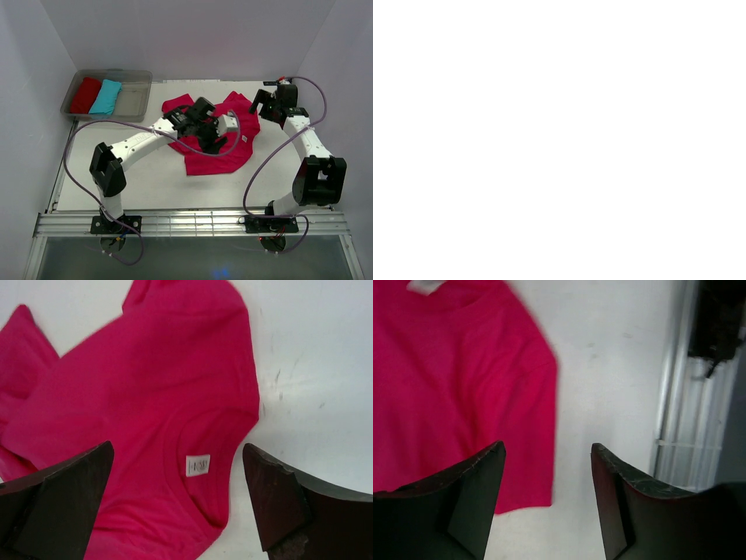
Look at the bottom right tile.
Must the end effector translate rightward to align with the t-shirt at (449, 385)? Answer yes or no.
no

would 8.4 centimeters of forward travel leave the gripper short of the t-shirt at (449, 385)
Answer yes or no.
yes

